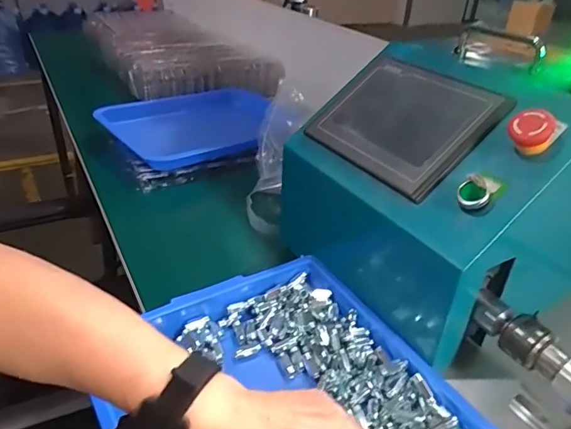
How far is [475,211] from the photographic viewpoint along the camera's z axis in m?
0.404

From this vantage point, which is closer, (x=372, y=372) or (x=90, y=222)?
(x=372, y=372)

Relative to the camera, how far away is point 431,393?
0.429m

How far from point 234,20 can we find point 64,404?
1199 mm

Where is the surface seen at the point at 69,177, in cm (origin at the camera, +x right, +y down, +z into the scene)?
(-95.1, -16.5, 204.3)

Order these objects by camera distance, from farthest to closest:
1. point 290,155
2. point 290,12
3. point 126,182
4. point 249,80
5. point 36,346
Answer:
point 290,12
point 249,80
point 126,182
point 290,155
point 36,346

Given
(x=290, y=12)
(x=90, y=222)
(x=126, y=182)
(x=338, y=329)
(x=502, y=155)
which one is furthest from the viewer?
(x=290, y=12)

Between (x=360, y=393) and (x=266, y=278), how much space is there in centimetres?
17.4

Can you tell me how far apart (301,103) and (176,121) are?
298 millimetres

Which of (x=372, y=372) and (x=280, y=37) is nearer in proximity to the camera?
(x=372, y=372)

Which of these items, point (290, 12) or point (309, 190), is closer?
point (309, 190)

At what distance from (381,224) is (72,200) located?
0.660 meters

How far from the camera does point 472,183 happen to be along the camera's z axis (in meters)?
0.411

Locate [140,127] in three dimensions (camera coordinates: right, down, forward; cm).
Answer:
(-32.5, -19.5, 103.3)

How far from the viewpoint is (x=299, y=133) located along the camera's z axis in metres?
0.588

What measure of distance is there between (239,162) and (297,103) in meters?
0.197

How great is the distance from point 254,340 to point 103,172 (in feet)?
1.533

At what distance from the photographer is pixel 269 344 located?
1.665 feet

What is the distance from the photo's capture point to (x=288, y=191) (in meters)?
0.653

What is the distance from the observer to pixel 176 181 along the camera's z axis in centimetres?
83.2

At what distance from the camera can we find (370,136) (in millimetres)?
526

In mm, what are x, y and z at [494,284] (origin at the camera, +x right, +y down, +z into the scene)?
(213, 72, 459)

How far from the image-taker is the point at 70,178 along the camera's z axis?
2.055 m
